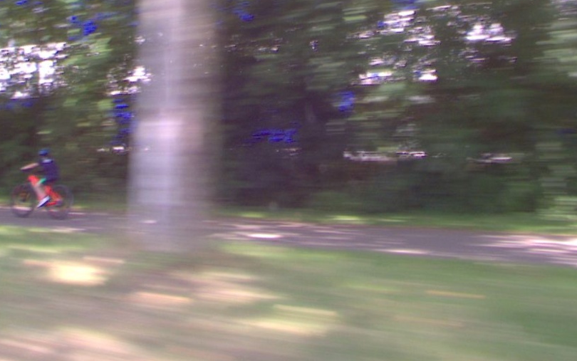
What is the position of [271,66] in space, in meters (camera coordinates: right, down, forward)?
(-0.36, -2.30, 14.55)

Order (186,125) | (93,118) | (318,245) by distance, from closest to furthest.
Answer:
(186,125) → (318,245) → (93,118)

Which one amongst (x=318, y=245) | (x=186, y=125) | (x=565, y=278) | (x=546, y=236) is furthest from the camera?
(x=546, y=236)

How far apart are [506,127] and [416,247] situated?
624cm

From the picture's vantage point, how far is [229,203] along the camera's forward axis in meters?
19.2

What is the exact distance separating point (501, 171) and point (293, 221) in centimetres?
544

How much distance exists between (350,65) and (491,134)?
4156mm

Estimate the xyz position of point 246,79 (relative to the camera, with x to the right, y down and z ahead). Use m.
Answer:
(-1.01, -2.33, 16.59)

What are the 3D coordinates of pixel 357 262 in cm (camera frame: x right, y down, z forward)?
(84, 97, 881)

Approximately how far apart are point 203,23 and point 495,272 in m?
4.34

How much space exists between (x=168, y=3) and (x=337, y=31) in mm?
8191

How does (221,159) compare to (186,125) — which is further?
(221,159)

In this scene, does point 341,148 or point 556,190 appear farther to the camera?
point 341,148

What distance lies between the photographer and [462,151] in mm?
13919

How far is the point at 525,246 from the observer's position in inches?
438

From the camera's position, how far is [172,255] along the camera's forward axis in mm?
6168

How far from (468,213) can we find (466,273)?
7.60 meters

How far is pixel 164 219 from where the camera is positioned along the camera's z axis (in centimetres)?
630

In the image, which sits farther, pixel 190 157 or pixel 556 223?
pixel 556 223

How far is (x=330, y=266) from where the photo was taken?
7.74 meters

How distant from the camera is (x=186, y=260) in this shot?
600 centimetres

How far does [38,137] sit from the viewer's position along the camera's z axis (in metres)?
21.6

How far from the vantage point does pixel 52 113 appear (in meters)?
19.1
